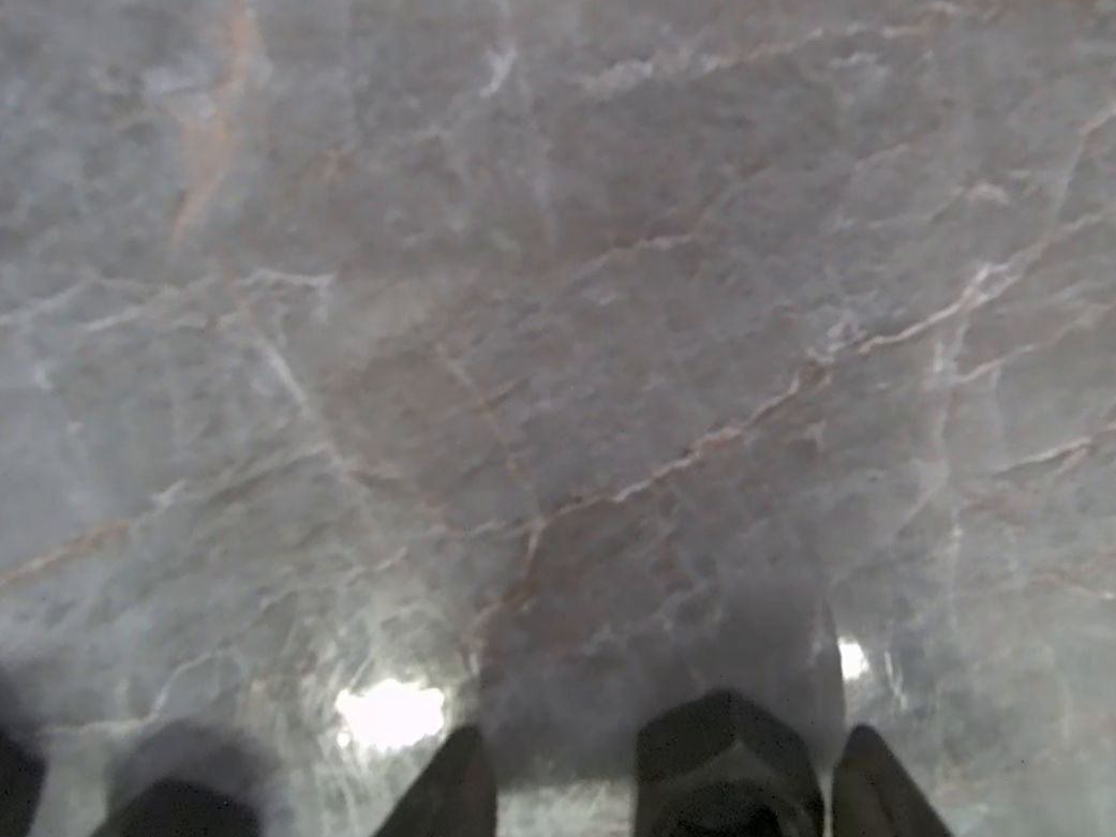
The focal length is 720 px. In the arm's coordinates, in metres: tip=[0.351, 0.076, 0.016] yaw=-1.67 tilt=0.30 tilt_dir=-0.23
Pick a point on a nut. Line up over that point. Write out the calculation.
Nut: at (726, 811)
Where the gripper would land: (656, 779)
Error right in the picture ≈ 0.008 m
Error up in the picture ≈ -0.002 m
Picture right, in the arm's axes = (cos(yaw), sin(yaw)) = (cos(-1.67), sin(-1.67)) = (-0.099, -0.995)
Picture up, in the arm's axes = (-sin(yaw), cos(yaw)) = (0.995, -0.099)
Move = error right * picture right + error up * picture up = 0.008 * (-0.099, -0.995) + (-0.002) * (0.995, -0.099) = (-0.003, -0.008) m
New position = tip + move = (0.351, 0.076) + (-0.003, -0.008) = (0.348, 0.068) m
Distance to move = sqrt((-0.003)^2 + (-0.008)^2) = 0.009 m
Lined up already (within 0.02 m)? 0.009 < 0.02, so yes
